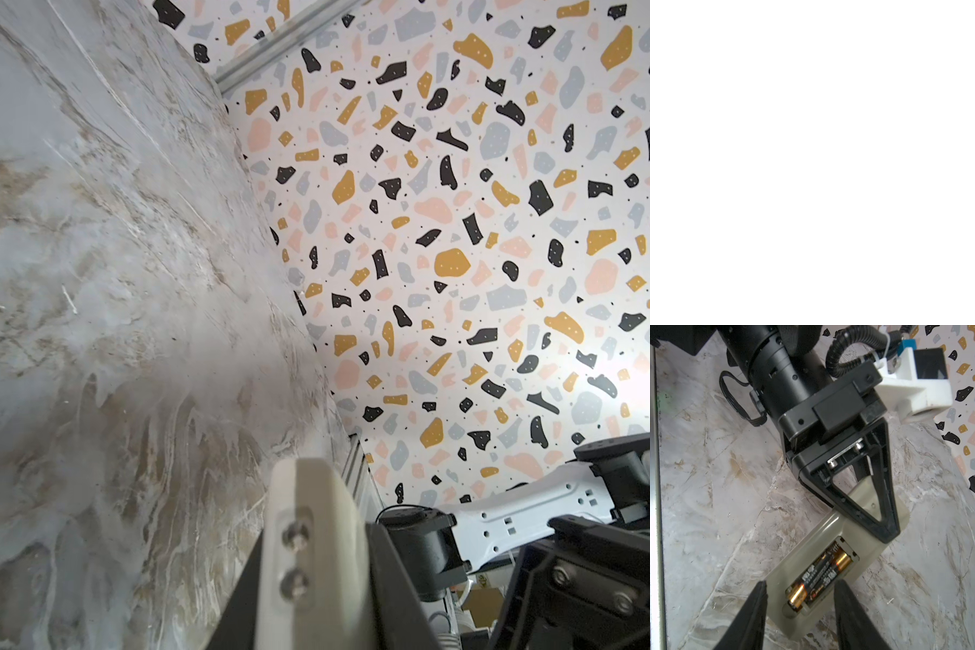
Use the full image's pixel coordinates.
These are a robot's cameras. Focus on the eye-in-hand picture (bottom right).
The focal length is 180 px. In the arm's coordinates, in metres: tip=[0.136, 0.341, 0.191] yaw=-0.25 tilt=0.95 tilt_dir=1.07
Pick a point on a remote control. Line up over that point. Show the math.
Remote control: pixel (827, 527)
Going straight down, the gripper lands at: (779, 586)
Offset right in the image ≈ 0.030 m
Offset up in the image ≈ 0.037 m
Image right, in the arm's axes = (cos(yaw), sin(yaw)) = (cos(-0.25), sin(-0.25)) = (0.969, -0.247)
Image up, in the arm's axes = (-sin(yaw), cos(yaw)) = (0.247, 0.969)
Move = offset right · image right + offset up · image up = 0.030 · (0.969, -0.247) + 0.037 · (0.247, 0.969) = (0.038, 0.028) m
New position = tip + move = (0.136, 0.341) + (0.038, 0.028) = (0.174, 0.369) m
Distance to move = √(0.038² + 0.028²) = 0.047 m
Already lined up (within 0.02 m)? 0.047 ≥ 0.02, so no
